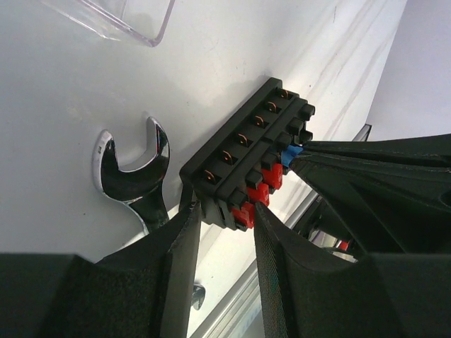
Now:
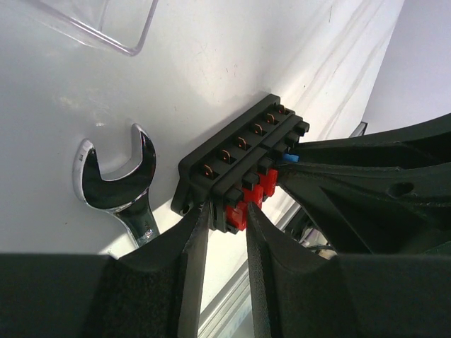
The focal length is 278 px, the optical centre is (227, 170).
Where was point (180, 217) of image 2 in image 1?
hidden
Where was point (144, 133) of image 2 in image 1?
[158, 126]
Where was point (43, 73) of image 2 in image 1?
[68, 65]
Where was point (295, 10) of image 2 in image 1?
[301, 10]
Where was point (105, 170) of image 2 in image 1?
[123, 162]
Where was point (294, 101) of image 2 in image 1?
hidden
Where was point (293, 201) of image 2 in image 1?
[301, 201]
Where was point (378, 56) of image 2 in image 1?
[381, 57]
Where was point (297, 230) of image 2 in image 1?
[304, 231]
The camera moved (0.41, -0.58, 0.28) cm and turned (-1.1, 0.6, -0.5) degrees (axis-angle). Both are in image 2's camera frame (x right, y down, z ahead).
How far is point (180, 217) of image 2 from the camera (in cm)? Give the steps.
Match in image 1: hidden, so can't triangulate
Depth by eye ~ 16.7 cm
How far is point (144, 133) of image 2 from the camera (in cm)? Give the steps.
Match in image 1: (158, 126)
Lens distortion: small
Corrected for the turn = (158, 126) rotated by (1.1, -0.6, 0.5) degrees = (155, 120)
Disparity in y = 120 - 133 = -13 px
Pixels from centre = 120 - 170 = -50 px
Depth = (focal length * move down - pixels from centre * move ahead) / disparity = (278 * (-0.58) - (-50) * 0.28) / (-13) = (-161.24 - (-14)) / (-13) = -147.24 / (-13) = 11.3 cm
